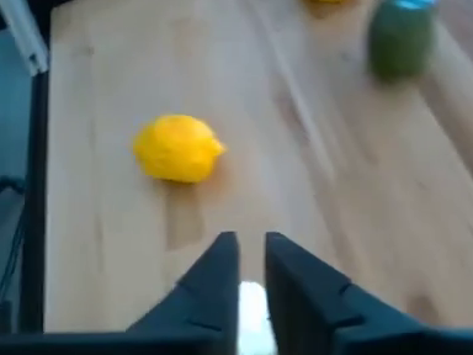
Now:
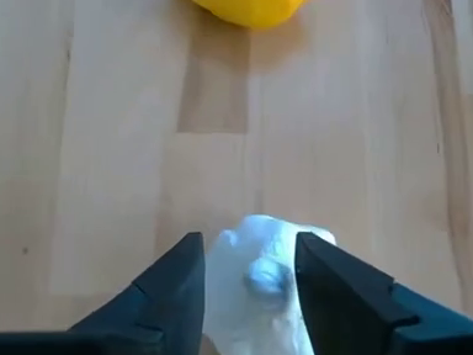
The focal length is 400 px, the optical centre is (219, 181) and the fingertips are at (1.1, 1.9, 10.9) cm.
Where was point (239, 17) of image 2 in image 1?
[184, 180]
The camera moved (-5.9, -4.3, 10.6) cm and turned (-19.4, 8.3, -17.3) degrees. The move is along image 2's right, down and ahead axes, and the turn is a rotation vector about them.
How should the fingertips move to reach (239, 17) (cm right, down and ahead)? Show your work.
In image 1: (184, 180)
Lens distortion: small
With the camera's turn undone = (184, 180) rotated by (19.4, -8.3, 17.3) degrees = (144, 18)
Parallax in x = 144 - 239 = -95 px
Pixels from centre = 144 - 219 = -75 px
Depth = (focal length * move right - pixels from centre * move ahead) / parallax = (400 * (-5.9) - (-75) * 10.6) / (-95) = (-2360 - (-795)) / (-95) = -1565 / (-95) = 16.5 cm
Right of the camera = (x - centre x) * depth / focal length = (239 - 219) * 16.5 / 400 = 0.8 cm
Down from the camera = (y - centre y) * depth / focal length = (17 - 181) * 16.5 / 400 = -6.8 cm
Offset = (right, down, depth) - fingertips = (0.8, -6.8, 16.5) - (1.1, 1.9, 10.9) = (-0.3, -8.7, 5.6) cm
Between the fingers? no
